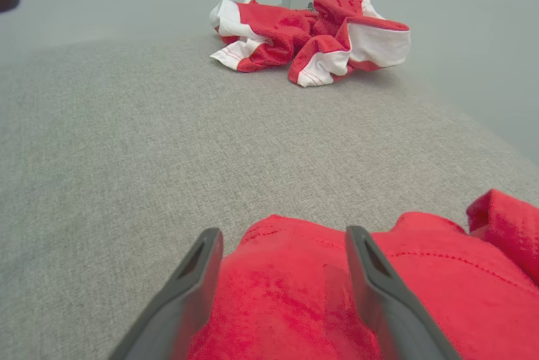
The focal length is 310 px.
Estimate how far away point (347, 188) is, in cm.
21.4
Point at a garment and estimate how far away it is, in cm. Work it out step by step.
Location: (336, 41)
Edges: (224, 46), (408, 30)
Size in pixels = √((408 − 224)² + (46 − 30)²) = 185 px
True size ≈ 17.4 cm
Depth = focal length × true size ÷ size in pixels = 310 × 17.4 ÷ 185 = 29.2 cm
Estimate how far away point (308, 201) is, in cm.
20.2
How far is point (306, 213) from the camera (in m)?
0.197
